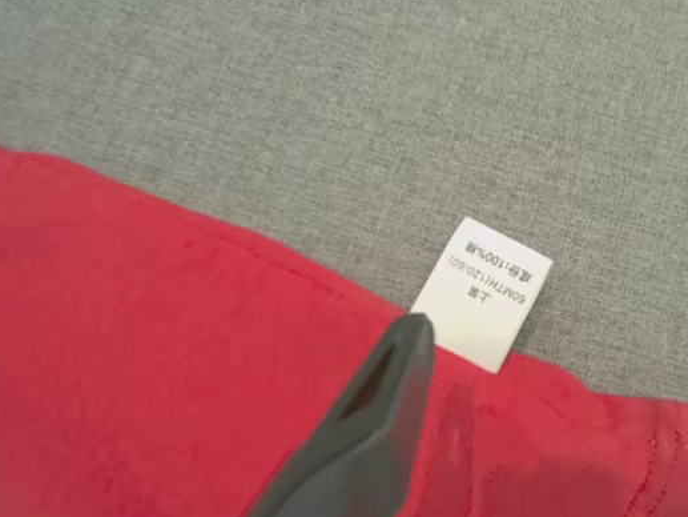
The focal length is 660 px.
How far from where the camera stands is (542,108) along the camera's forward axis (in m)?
0.191

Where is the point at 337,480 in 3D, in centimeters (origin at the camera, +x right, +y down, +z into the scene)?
(-0.1, 2.5, 7.6)

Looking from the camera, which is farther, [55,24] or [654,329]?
[55,24]

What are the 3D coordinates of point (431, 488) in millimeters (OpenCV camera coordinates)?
(21, 56, 159)

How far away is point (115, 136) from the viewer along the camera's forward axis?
21.5cm

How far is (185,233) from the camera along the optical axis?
19.5cm

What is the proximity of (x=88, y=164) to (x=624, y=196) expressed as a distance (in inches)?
6.07

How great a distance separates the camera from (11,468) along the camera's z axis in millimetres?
190

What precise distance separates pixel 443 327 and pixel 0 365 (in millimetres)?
116

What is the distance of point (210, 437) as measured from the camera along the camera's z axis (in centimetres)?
18.1

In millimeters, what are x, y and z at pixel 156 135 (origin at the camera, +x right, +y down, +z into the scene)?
(-52, -36, 212)

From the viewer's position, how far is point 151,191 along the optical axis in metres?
0.207

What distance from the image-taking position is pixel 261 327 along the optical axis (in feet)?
0.607

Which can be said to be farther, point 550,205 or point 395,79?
point 395,79

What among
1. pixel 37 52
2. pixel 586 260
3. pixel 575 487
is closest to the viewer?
pixel 575 487

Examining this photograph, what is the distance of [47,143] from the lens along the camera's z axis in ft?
0.718

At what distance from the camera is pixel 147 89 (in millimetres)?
217

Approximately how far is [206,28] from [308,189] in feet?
0.207

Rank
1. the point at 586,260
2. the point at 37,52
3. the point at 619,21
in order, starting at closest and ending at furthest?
the point at 586,260, the point at 619,21, the point at 37,52

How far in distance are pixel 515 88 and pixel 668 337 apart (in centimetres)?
8.8

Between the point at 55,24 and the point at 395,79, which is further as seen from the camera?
the point at 55,24

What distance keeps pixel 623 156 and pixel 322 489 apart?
0.147 metres
